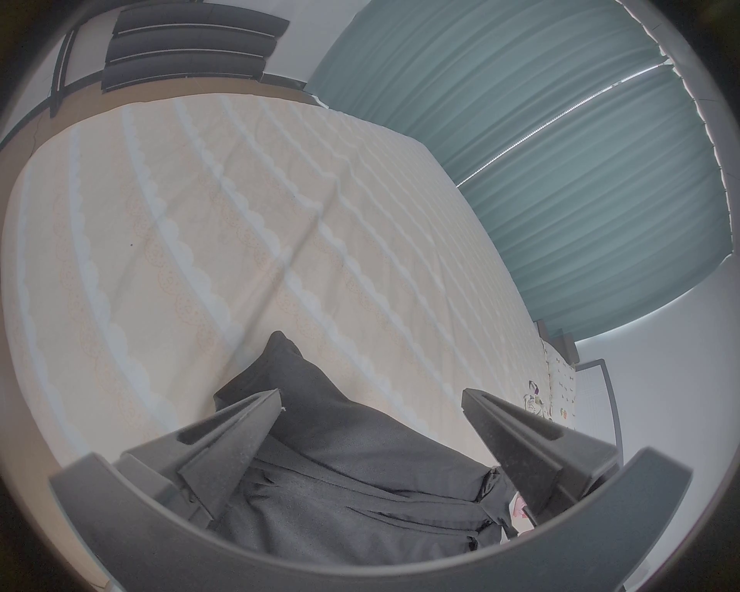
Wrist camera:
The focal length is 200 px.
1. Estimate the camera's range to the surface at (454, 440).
about 24.4 cm
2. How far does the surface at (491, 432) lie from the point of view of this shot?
about 6.2 cm
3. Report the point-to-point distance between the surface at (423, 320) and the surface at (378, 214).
about 18.9 cm
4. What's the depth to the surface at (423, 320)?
about 29.2 cm
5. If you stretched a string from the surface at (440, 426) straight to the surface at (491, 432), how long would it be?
about 21.8 cm
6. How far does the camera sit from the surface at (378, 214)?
about 32.2 cm
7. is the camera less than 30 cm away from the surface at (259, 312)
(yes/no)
yes
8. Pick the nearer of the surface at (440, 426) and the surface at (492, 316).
the surface at (440, 426)
